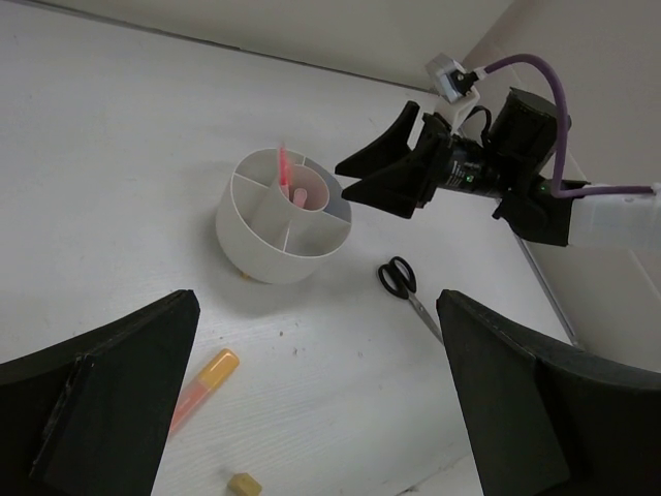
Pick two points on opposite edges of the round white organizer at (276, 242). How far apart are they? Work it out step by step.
Real size ≈ 16.1 cm
Edges: (245, 272), (317, 164)
Apparent size = √((317 − 245)² + (272 − 164)²) = 130 px
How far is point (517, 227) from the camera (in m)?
0.447
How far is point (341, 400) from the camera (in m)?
0.469
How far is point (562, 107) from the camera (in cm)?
38.6
